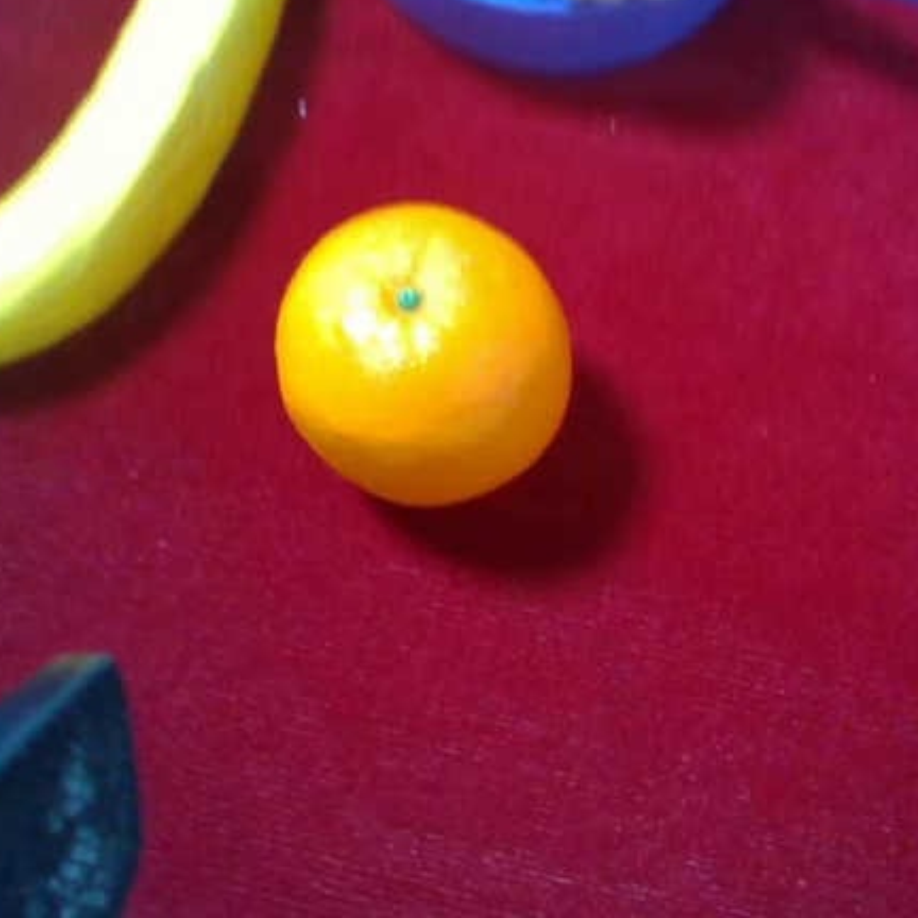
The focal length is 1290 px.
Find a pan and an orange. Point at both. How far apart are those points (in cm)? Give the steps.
Pan: at (515, 15), depth: about 37.7 cm
Orange: at (423, 349), depth: about 30.5 cm
Difference across the image: about 10.2 cm
Depth difference = 37.7 - 30.5 = 7.2 cm
Distance = sqrt(difference across the image^2 + depth difference^2) = sqrt(10.2^2 + 7.2^2) = 12.5 cm
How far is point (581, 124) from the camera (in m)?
0.403
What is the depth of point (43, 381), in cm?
37.1
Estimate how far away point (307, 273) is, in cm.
32.0
